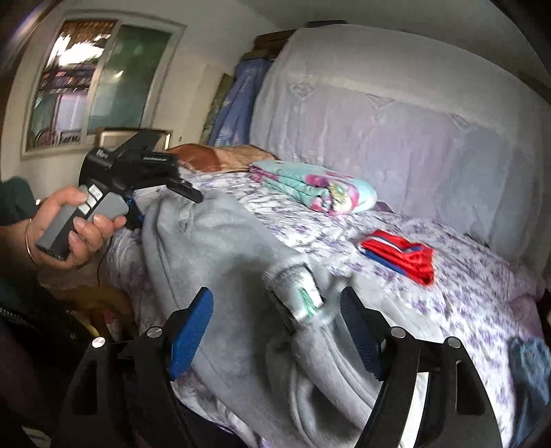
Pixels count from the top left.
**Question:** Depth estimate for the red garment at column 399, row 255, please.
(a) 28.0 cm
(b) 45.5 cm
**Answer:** b

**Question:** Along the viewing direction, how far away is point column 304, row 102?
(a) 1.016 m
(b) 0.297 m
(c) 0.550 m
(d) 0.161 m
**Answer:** a

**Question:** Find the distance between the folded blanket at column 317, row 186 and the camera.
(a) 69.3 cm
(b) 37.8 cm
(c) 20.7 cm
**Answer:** a

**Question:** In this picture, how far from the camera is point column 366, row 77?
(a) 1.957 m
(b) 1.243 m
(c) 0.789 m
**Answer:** c

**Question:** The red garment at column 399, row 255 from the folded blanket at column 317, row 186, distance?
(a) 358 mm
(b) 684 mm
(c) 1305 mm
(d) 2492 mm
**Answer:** a

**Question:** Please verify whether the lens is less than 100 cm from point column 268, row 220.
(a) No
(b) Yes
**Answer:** b

